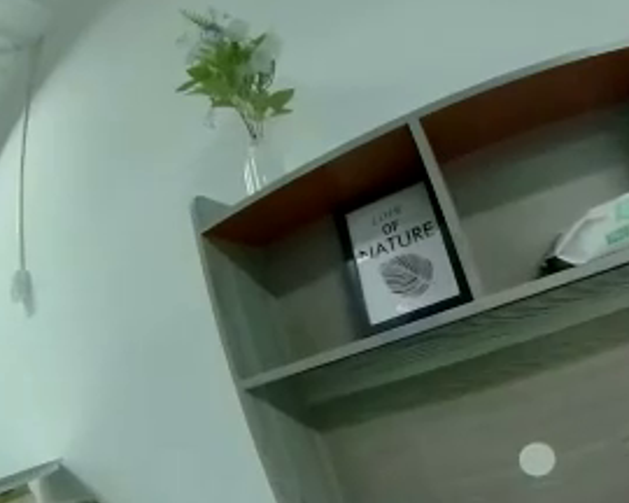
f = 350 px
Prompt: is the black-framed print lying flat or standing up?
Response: it's standing up, leaning back a little.

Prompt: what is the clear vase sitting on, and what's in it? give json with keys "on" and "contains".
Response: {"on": "top of the shelf unit", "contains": "flowers and green leaves"}

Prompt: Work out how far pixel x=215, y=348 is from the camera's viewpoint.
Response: That's 630 millimetres.

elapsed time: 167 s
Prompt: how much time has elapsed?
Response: 167 s

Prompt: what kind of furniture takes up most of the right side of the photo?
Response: a grey wooden shelf unit

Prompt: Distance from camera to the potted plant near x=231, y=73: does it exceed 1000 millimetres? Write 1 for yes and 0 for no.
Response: 0

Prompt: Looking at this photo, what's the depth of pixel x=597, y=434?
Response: The depth is 307 millimetres.

